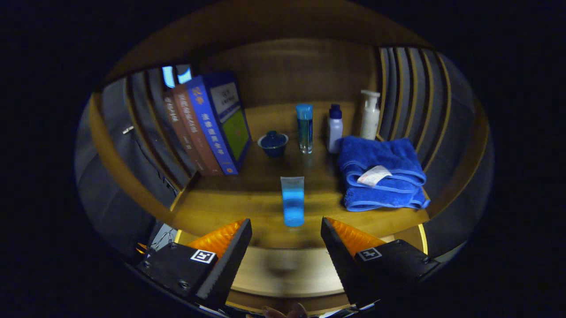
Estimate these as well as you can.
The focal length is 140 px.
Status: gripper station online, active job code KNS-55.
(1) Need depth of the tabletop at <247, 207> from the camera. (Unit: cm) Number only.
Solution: 25.1
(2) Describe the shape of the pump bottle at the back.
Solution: It is a tall, narrow shape with a pump nozzle on top.
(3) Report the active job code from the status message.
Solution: The active job code is KNS-55.
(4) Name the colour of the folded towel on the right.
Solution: Blue
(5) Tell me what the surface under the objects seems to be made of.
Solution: Wood
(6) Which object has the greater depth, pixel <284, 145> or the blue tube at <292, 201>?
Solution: pixel <284, 145>
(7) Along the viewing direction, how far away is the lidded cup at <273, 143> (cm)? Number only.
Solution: 33.7
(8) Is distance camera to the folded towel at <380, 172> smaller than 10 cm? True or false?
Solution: false
